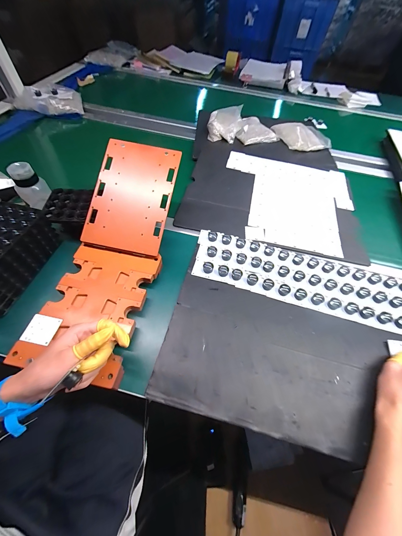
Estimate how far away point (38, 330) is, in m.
0.35
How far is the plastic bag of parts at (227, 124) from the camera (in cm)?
78.6
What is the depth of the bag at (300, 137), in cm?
79.7
